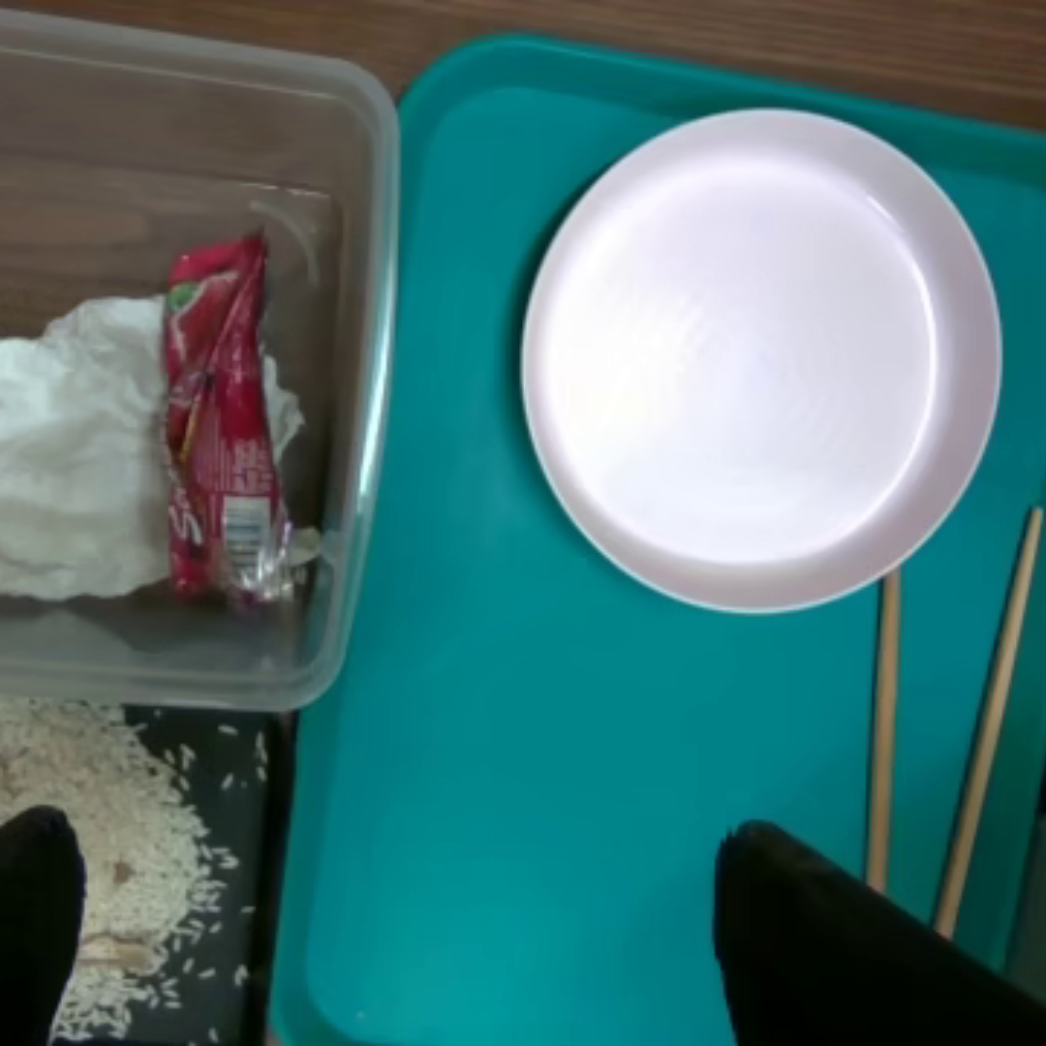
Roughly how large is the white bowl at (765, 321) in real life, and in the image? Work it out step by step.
Physical size ≈ 18.8 cm
Opposite edges: (761, 111), (761, 611)
Size in the image = 611 - 111 = 500 px
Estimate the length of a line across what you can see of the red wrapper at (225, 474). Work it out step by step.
Physical size ≈ 12.6 cm
Opposite edges: (211, 247), (233, 598)
Size in the image = sqrt((233 - 211)^2 + (598 - 247)^2) = 352 px
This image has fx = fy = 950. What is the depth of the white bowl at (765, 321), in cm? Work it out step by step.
Distance = focal length * physical size / size in the image = 950 * 18.8 / 500 = 35.7 cm
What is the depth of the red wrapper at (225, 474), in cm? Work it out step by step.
Distance = focal length * physical size / size in the image = 950 * 12.6 / 352 = 34.0 cm
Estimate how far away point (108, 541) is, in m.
0.323
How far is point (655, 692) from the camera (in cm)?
38.3
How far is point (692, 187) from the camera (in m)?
0.360
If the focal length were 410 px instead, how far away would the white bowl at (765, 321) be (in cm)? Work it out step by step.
Distance = focal length * physical size / size in the image = 410 * 18.8 / 500 = 15.4 cm
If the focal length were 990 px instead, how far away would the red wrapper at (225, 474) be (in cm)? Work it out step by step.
Distance = focal length * physical size / size in the image = 990 * 12.6 / 352 = 35.4 cm
